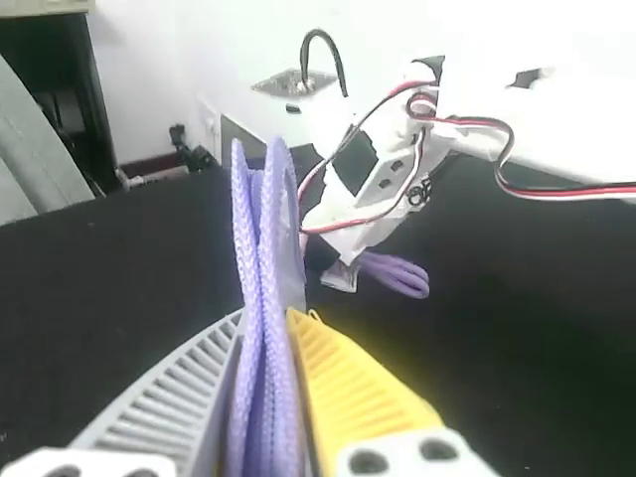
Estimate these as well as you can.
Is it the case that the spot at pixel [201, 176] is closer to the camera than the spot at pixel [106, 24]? Yes.
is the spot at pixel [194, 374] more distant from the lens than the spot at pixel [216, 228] No.
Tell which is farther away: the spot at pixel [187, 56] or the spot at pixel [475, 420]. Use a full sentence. As for the spot at pixel [187, 56] and the spot at pixel [475, 420], the farther away is the spot at pixel [187, 56].
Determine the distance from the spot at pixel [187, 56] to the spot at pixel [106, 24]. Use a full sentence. The vector from the spot at pixel [187, 56] to the spot at pixel [106, 24] has a length of 28.2 cm.
